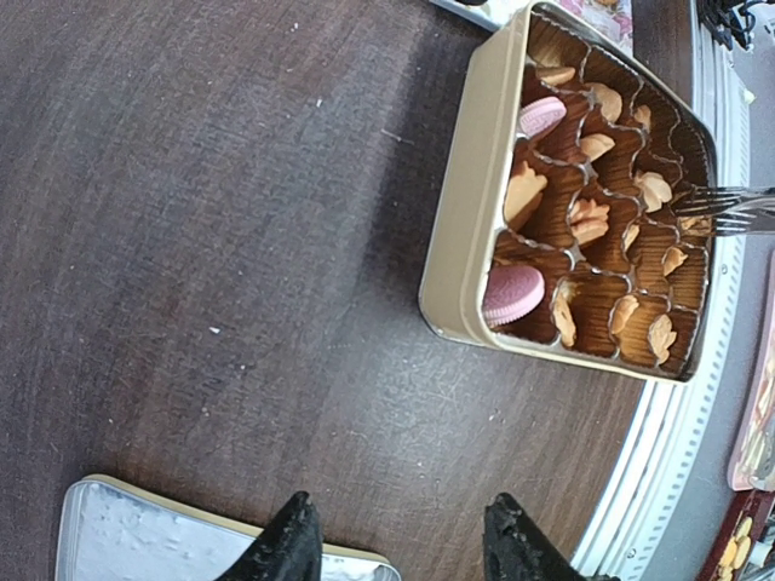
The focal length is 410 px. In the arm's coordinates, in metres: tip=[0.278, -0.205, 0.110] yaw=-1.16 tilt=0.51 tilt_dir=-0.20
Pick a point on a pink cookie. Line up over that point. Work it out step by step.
Pink cookie: at (515, 287)
Going straight down, the gripper lands at: (336, 408)
Offset right in the image ≈ 0.075 m
Offset up in the image ≈ 0.060 m
Image right, in the arm's axes = (cos(yaw), sin(yaw)) = (cos(-1.16), sin(-1.16)) = (0.399, -0.917)
Image up, in the arm's axes = (-sin(yaw), cos(yaw)) = (0.917, 0.399)
Move = offset right * image right + offset up * image up = 0.075 * (0.399, -0.917) + 0.060 * (0.917, 0.399) = (0.085, -0.045) m
Target = tip + move = (0.278, -0.205) + (0.085, -0.045) = (0.363, -0.250) m
Length of the move = sqrt(0.085^2 + (-0.045)^2) = 0.096 m
Already lined up (within 0.02 m)? 0.096 >= 0.02, so no
